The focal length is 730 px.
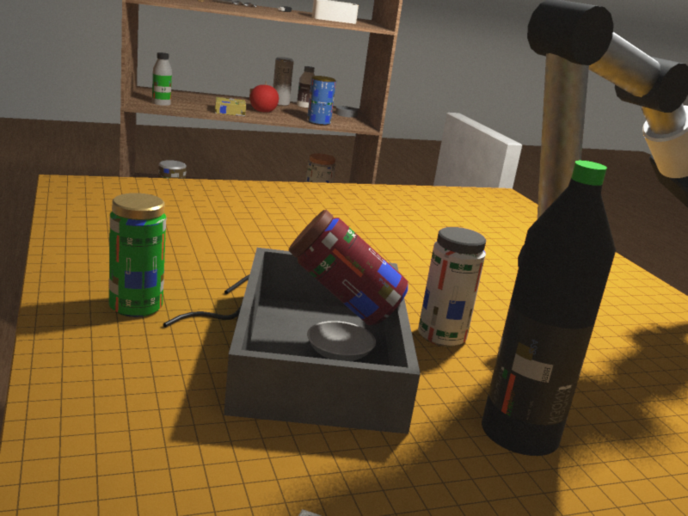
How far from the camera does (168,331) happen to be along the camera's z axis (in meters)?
0.928

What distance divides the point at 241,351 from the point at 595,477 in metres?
0.393

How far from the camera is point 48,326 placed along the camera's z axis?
90.1cm

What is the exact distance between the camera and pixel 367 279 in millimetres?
878

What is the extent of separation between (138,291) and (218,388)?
0.193 m

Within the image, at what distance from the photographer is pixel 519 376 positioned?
758 millimetres

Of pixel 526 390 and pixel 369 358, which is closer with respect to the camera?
pixel 526 390

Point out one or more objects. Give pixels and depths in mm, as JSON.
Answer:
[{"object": "bottle", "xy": [551, 317], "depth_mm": 723}, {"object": "jar", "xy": [451, 286], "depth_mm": 947}, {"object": "bowl", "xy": [340, 340], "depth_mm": 948}]

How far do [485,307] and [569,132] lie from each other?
0.357m

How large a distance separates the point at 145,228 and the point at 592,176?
1.723 feet

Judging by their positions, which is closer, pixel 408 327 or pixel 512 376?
pixel 512 376

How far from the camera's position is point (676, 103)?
3.058 ft

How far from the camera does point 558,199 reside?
0.721 m

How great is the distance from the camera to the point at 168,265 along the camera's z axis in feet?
3.655

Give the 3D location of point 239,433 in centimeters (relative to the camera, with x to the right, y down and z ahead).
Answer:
(-10.8, 18.1, 75.4)

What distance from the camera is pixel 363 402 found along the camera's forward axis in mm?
775

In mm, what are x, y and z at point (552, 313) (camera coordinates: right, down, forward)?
(206, 55, 721)

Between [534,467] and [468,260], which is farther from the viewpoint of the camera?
[468,260]
